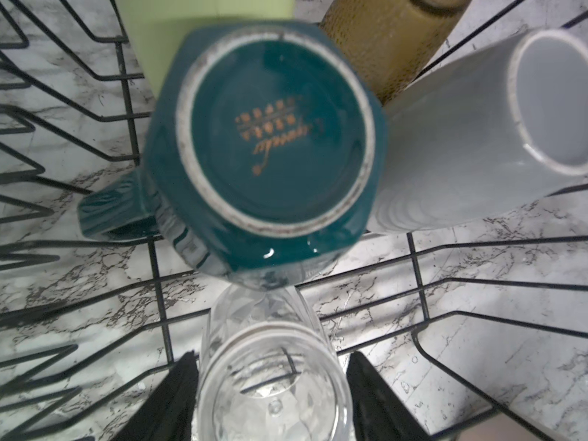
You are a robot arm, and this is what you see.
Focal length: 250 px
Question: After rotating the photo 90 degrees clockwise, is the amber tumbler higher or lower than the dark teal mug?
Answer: Lower

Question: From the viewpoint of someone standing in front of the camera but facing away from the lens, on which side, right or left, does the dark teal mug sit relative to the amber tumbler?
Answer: Left

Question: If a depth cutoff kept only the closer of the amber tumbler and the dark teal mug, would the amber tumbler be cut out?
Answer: Yes

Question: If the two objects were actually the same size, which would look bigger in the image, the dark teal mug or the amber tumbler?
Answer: The dark teal mug

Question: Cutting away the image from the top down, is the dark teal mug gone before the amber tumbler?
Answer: No

